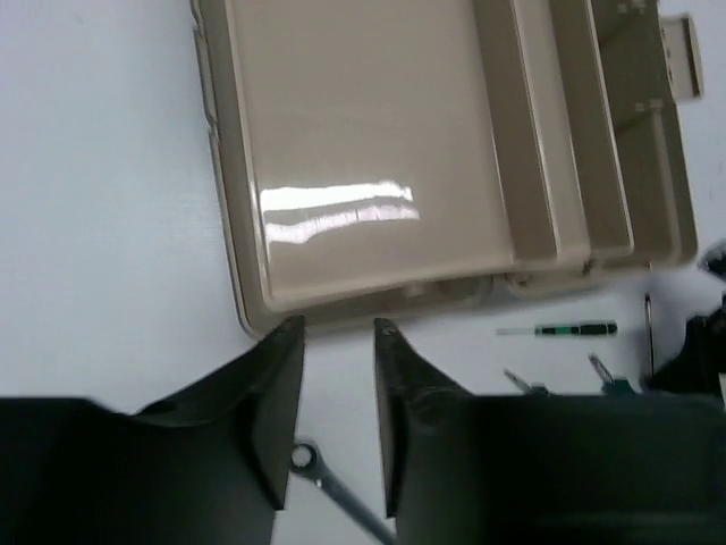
The long wrench at 329,483 and the trays at 363,148: which is further from the camera?
long wrench
If I'm looking through this camera, how far away is the surface at 635,23? (in centimeters) Just the number.
45.2
Find the distance between the trays at 363,148 and the long wrench at 329,483. (in centimeters) Just the number.
33.9
Range to the surface at 320,420? (in centimeters) Just the number.
45.3
The surface at 648,27 is how far from the camera? (in centimeters) Just the number.
44.4
